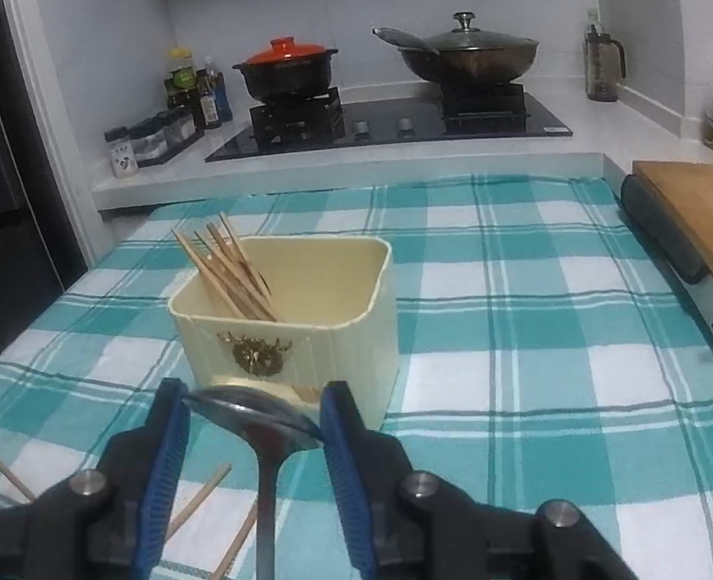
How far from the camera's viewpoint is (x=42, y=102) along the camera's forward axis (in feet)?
2.446

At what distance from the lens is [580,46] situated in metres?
1.112

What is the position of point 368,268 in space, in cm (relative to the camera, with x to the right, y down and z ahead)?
(1.1, -1.9, 41.6)

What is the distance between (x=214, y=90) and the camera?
123.5cm

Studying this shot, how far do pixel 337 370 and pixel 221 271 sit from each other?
0.491ft

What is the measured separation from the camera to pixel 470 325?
490 millimetres

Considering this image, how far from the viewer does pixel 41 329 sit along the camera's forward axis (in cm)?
55.8

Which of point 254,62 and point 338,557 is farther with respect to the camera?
point 254,62

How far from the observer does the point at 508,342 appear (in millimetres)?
460

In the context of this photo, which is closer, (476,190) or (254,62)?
(476,190)

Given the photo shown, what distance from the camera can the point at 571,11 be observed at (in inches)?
41.82

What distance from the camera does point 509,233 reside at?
2.108 ft

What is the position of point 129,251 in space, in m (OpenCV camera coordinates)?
(-0.383, -0.064, 0.747)

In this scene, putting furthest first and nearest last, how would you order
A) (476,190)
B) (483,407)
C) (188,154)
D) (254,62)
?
(188,154)
(254,62)
(476,190)
(483,407)

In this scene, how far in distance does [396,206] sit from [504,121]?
1.185 ft

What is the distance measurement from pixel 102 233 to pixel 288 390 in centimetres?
80.9

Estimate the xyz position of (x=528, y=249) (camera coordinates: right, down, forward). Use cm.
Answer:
(22.9, -5.0, 60.3)

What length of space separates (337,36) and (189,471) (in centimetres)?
121.2

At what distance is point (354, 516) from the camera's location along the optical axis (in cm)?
8.2

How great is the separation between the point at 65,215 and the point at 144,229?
0.233 m

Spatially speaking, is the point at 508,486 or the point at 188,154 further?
the point at 188,154

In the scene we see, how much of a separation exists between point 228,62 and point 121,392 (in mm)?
1151

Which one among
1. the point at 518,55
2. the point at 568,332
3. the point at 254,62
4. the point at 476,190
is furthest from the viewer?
the point at 254,62
